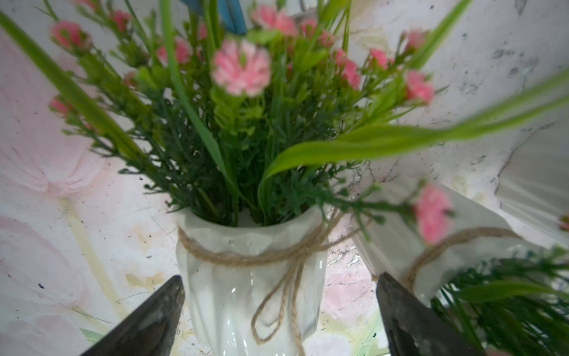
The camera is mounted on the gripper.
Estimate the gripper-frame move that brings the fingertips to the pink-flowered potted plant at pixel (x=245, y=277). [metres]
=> Left by 0.015 m, up by 0.013 m and back by 0.005 m
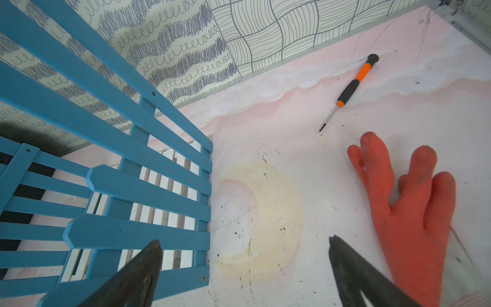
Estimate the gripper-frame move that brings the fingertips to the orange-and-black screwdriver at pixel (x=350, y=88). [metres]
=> Right by 0.159 m, up by 0.051 m and forward by 0.209 m
